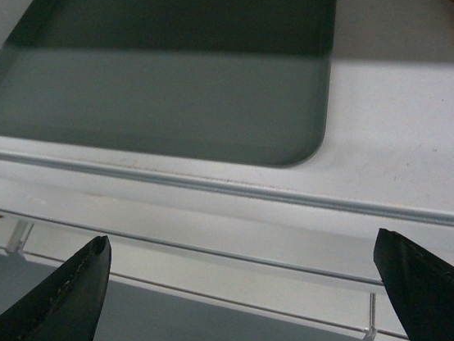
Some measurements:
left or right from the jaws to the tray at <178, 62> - left
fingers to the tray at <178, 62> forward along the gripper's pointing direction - 0.257 m
